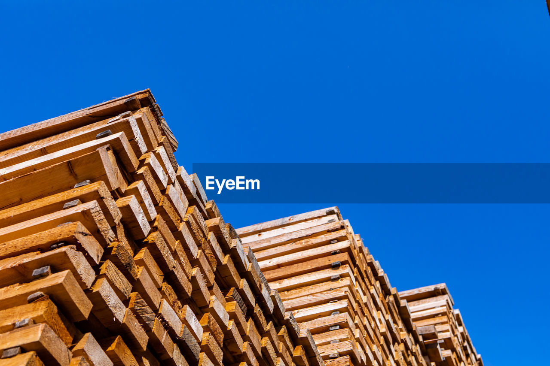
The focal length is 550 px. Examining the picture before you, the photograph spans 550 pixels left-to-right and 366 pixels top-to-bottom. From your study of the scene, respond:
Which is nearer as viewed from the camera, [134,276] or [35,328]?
[35,328]

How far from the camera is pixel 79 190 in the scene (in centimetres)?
284

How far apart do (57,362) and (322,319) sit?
14.2 ft

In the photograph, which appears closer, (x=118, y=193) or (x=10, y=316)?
(x=10, y=316)

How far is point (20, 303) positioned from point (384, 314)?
626 centimetres

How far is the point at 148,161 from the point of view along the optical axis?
132 inches

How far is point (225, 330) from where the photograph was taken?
12.2ft

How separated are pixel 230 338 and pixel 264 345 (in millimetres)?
500

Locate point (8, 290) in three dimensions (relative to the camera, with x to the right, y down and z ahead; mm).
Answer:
(-1208, 487, 2473)

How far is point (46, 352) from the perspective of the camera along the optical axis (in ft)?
7.33

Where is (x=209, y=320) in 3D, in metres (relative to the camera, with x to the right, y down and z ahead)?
(-0.43, 0.90, 3.55)

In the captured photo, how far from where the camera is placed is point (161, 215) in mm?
3402

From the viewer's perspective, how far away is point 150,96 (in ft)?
12.2

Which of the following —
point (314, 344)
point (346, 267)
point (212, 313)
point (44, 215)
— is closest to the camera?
point (44, 215)

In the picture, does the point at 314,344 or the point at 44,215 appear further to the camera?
the point at 314,344

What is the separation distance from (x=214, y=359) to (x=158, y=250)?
88cm

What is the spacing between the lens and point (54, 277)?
2.38 meters

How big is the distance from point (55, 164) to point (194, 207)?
1.08 metres

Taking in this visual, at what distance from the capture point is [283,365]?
4312 mm

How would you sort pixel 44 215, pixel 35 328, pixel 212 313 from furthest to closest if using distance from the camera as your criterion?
pixel 212 313
pixel 44 215
pixel 35 328

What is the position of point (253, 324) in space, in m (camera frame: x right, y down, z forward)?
(-0.16, 1.08, 4.15)

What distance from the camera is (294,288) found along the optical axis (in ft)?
22.4

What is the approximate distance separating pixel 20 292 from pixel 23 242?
0.32m
